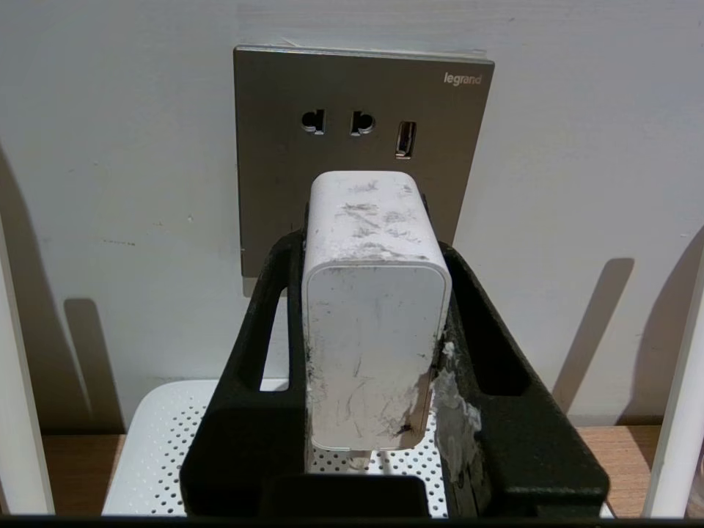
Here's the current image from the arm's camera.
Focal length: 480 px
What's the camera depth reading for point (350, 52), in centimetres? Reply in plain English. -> The depth of point (350, 52) is 15.7 cm.
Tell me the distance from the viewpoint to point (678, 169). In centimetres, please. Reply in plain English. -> The range from the camera to point (678, 169) is 20.1 cm.
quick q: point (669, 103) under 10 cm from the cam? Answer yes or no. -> no
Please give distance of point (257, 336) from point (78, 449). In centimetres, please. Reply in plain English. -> The segment joining point (257, 336) and point (78, 449) has a length of 21.0 cm.
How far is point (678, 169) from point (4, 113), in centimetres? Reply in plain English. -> A string stretched from point (678, 169) to point (4, 113) would measure 25.9 cm.
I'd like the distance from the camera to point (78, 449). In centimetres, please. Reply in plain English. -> The distance between the lens and point (78, 449) is 23.8 cm.
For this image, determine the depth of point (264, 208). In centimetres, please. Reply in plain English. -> Point (264, 208) is at a depth of 18.2 cm.
